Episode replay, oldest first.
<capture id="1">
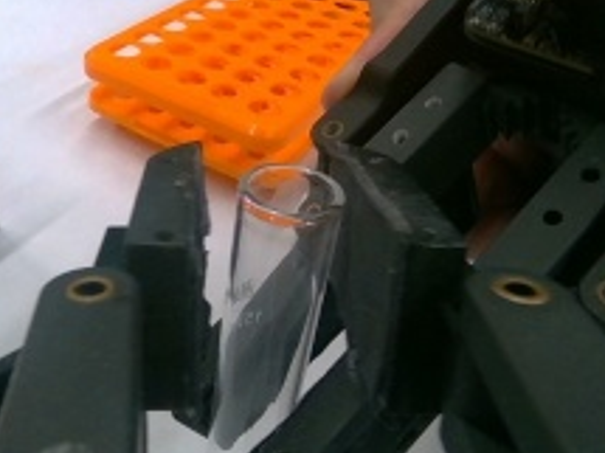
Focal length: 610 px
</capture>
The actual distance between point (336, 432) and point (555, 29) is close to 84 mm.
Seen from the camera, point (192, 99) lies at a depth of 297 mm.
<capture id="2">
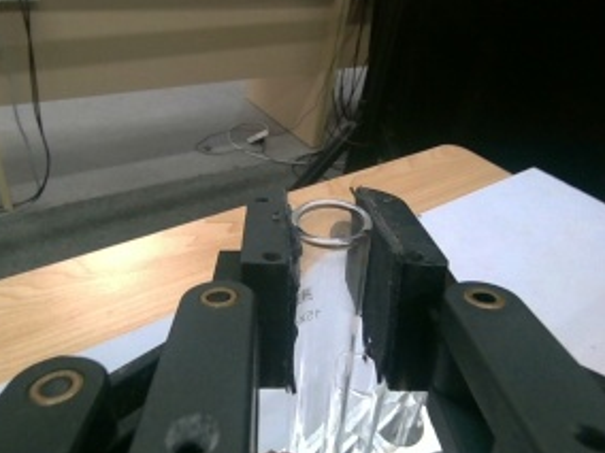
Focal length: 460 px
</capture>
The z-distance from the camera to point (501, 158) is 1251 mm.
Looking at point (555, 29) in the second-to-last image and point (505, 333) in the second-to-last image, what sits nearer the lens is point (505, 333) in the second-to-last image.
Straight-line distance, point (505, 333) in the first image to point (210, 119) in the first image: 243 mm.
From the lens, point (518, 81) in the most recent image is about 1168 mm away.
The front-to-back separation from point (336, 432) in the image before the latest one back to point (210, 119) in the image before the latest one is 190 mm.
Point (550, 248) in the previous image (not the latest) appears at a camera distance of 106 mm.
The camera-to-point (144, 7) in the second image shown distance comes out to 1266 mm.
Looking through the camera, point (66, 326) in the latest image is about 288 mm away.
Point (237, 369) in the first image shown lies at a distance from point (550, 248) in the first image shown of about 54 mm.
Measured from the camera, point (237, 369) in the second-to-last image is 90 mm away.
